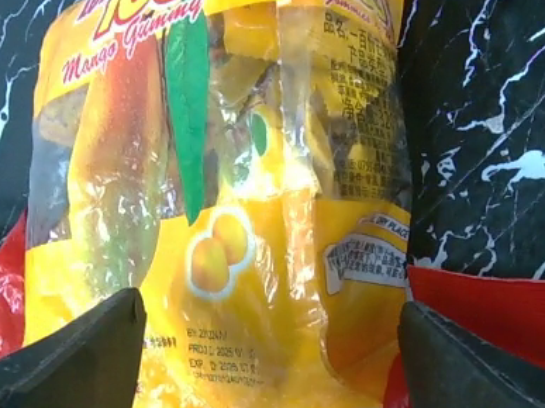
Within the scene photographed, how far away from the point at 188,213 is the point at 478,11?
0.122 metres

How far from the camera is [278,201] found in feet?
0.445

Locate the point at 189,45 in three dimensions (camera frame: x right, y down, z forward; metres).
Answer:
(-0.022, -0.042, 0.151)

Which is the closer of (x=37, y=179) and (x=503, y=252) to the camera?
(x=503, y=252)

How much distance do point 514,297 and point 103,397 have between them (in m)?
0.100

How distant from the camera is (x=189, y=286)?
0.505 feet

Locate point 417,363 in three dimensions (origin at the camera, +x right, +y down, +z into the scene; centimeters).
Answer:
(3.3, 3.7, 12.5)

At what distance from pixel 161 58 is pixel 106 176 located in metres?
0.042

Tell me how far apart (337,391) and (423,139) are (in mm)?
97

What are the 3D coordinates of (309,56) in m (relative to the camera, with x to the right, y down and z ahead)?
(0.009, -0.036, 0.139)

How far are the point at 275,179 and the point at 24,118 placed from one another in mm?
225

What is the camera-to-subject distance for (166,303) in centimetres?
16.1

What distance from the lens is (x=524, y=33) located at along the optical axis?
0.599 feet

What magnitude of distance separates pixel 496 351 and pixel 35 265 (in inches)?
6.12

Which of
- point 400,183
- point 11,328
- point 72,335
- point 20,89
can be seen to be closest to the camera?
point 72,335

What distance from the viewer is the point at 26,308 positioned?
19.6cm

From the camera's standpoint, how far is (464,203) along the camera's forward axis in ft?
0.598

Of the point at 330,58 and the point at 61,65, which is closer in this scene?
the point at 330,58

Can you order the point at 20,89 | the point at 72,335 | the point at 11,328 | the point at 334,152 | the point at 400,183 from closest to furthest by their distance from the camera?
the point at 72,335, the point at 334,152, the point at 400,183, the point at 11,328, the point at 20,89

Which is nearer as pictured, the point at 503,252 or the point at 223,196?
the point at 223,196

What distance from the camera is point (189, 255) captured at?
0.154 meters

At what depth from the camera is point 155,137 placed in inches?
6.35

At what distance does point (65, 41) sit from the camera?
19.8 cm
